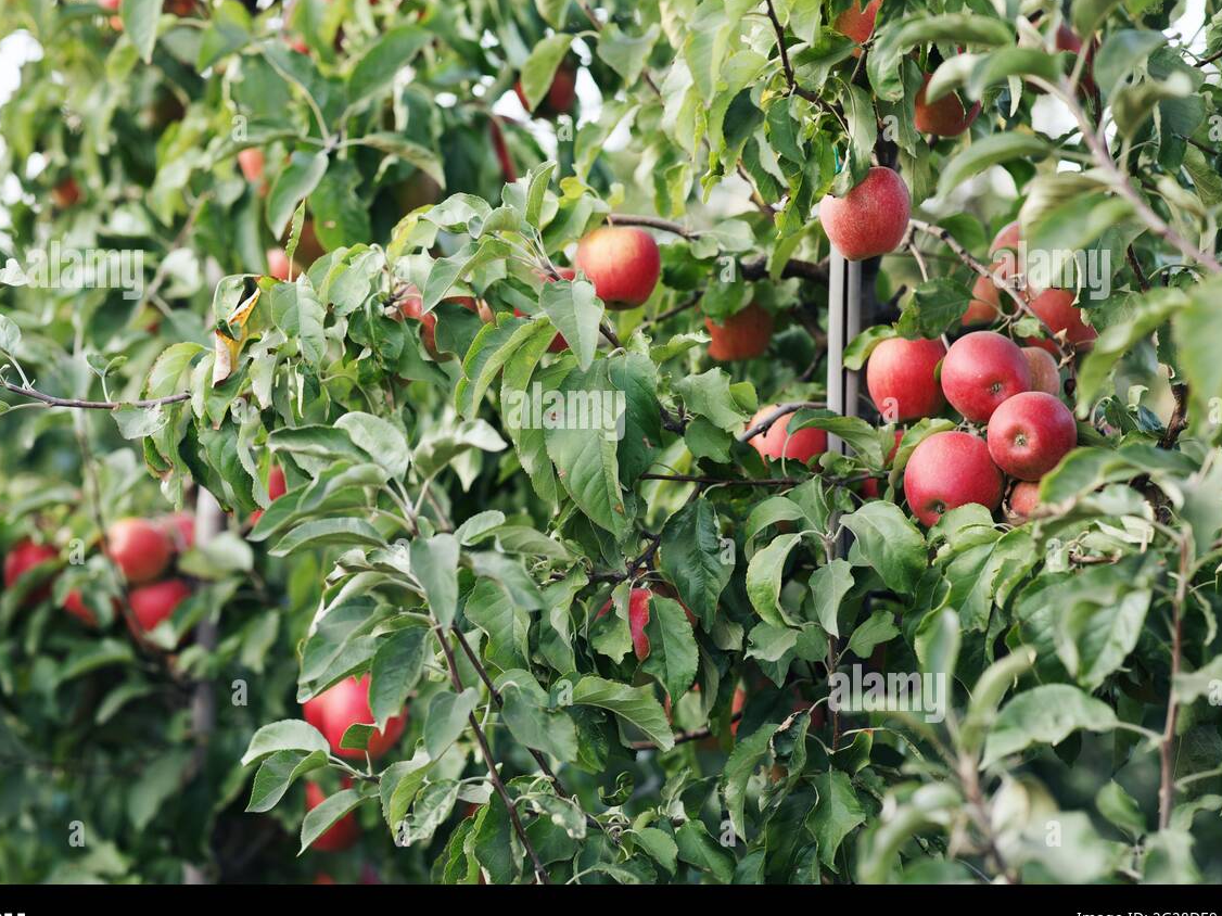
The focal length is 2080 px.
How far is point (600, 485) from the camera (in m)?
1.742
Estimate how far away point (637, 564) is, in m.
1.855
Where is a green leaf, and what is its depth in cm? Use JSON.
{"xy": [1045, 721], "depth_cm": 144.3}
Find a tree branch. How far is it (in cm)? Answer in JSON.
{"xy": [494, 764], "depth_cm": 173.6}
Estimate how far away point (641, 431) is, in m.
1.771
